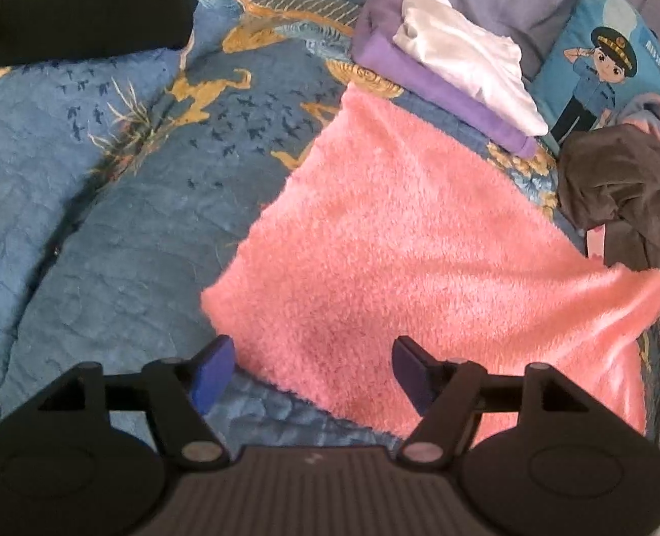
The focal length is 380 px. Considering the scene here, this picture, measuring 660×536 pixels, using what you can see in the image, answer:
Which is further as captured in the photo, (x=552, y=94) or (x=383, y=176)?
(x=552, y=94)

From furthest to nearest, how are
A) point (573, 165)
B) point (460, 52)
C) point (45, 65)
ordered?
1. point (573, 165)
2. point (460, 52)
3. point (45, 65)

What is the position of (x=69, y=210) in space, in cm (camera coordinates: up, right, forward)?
(4.3, -20.5, 24.3)

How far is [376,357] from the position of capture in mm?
241

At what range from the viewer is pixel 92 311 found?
0.203m

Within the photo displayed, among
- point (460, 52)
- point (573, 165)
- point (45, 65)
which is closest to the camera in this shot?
point (45, 65)

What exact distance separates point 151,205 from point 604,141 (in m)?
0.611

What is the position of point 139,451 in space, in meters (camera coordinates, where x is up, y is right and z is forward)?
(-0.033, -0.033, 0.055)

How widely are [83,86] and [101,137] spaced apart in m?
0.052

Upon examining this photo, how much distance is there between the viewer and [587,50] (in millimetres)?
438

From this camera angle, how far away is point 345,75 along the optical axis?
1.222 ft

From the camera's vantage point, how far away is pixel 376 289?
0.261 meters

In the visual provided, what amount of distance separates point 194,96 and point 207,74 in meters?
0.047

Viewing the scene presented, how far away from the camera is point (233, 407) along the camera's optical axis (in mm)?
203

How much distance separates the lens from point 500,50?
1.450 ft

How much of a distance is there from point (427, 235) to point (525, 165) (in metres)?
0.263

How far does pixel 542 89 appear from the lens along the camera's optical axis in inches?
19.97

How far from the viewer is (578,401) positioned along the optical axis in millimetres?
70

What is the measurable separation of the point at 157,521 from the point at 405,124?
368mm

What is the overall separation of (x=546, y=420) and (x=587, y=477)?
1.9 cm

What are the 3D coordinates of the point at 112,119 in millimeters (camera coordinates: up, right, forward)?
(131, -193, 276)

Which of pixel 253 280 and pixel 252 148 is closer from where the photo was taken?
pixel 253 280

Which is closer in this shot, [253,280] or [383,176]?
[253,280]
